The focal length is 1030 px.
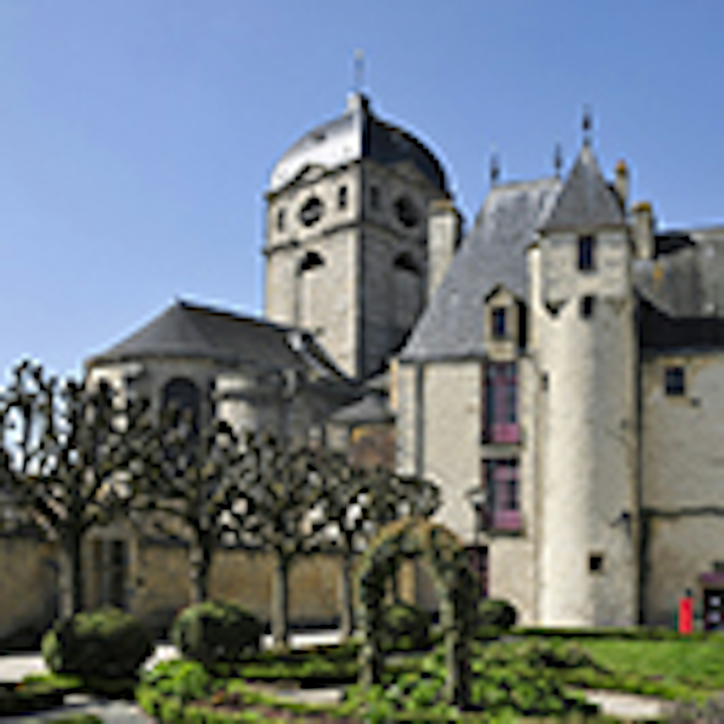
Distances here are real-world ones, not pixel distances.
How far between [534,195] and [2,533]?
751 inches

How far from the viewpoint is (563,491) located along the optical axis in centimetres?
2666

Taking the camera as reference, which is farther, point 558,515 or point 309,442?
point 309,442

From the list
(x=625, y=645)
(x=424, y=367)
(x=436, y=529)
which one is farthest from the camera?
(x=424, y=367)

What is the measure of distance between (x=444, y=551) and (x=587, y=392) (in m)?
14.9

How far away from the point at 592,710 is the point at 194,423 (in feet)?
80.2

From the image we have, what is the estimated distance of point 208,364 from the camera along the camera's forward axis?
115ft

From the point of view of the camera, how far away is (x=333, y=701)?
13672 millimetres

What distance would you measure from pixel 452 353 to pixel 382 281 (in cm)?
1462

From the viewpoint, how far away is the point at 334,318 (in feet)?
141

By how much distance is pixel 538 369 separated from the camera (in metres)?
28.3

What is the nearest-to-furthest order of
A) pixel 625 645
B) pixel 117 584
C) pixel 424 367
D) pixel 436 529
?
1. pixel 436 529
2. pixel 625 645
3. pixel 117 584
4. pixel 424 367

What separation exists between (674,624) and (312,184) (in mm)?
26062

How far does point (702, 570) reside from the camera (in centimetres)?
2680

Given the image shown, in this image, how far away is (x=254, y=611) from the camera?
26.9 metres

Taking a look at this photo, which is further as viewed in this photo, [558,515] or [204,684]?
[558,515]

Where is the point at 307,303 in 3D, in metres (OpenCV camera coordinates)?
(-2.37, -2.53, 44.31)

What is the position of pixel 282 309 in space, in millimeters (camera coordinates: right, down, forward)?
(-3502, -2325, 45062)

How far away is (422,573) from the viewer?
94.0 feet

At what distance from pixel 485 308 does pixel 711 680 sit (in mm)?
15308

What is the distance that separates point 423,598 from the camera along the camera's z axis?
93.6 feet

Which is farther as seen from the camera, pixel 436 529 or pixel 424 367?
pixel 424 367

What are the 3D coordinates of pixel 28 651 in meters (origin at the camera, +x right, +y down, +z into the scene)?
(-7.27, 6.32, 22.39)
